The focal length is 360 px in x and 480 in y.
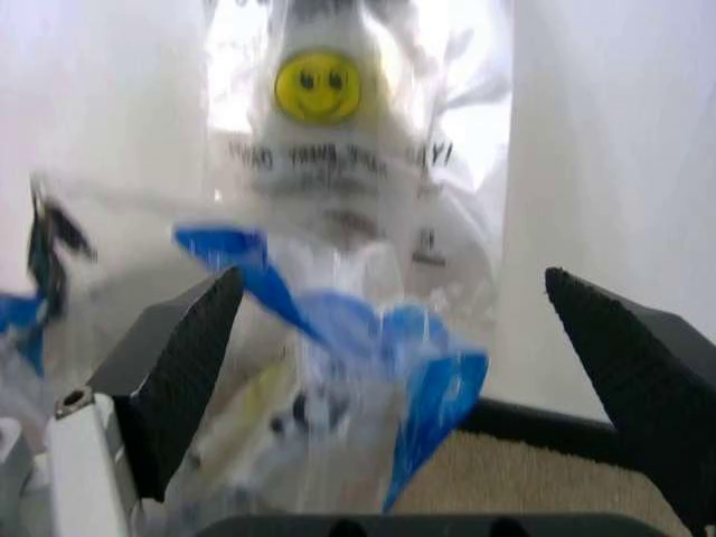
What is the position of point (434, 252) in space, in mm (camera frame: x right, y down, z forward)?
(78, -14, 344)

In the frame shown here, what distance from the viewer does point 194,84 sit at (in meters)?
0.495

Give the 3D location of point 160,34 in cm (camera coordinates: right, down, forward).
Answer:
(-25.8, -24.0, 48.5)

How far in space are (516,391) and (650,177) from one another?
255mm

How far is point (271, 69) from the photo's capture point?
0.394 meters

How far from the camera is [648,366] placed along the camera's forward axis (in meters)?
0.080

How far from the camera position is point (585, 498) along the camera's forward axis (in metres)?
0.466

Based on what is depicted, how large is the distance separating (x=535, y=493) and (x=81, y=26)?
795 mm

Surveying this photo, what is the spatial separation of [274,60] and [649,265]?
0.461m

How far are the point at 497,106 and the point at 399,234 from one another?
0.422 ft

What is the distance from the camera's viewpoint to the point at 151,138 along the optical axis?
0.539 meters

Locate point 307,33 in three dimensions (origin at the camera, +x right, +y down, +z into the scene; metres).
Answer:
(-0.048, -0.191, 0.386)

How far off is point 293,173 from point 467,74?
199 millimetres

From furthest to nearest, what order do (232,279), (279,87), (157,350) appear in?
1. (279,87)
2. (232,279)
3. (157,350)

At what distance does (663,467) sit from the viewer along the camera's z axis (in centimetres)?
7.9

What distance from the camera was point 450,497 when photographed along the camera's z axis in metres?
0.478

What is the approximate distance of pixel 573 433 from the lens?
1.646 feet

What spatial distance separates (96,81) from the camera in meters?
0.535

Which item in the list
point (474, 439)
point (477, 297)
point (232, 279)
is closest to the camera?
point (232, 279)

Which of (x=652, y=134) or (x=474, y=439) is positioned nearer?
(x=652, y=134)

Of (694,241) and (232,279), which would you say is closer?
(232,279)

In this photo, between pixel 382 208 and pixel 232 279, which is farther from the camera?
pixel 382 208

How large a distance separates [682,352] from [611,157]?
39.5cm
